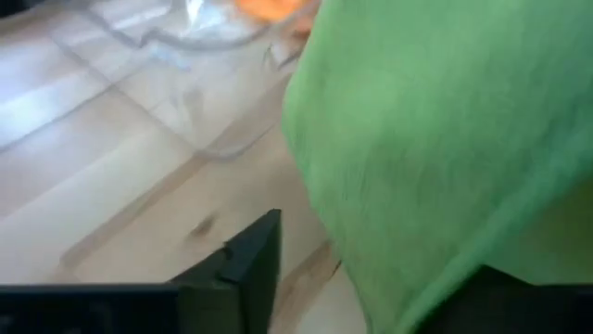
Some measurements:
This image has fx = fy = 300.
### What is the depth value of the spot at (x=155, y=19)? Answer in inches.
11.7

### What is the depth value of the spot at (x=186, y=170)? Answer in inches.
8.5

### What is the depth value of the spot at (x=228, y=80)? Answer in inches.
10.6

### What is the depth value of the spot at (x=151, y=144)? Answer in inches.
8.7

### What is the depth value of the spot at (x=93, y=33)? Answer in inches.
10.7

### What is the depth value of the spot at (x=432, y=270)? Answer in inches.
2.6

